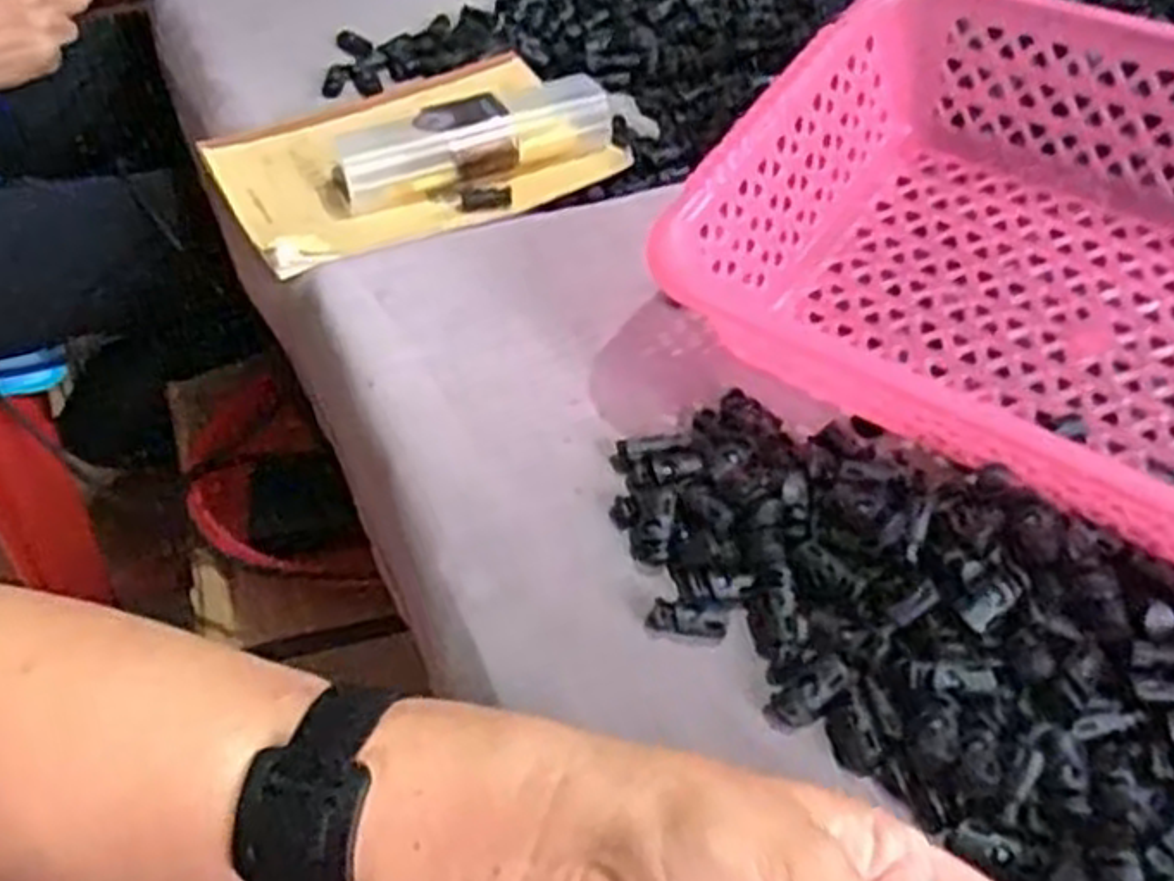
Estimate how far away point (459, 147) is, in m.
0.642
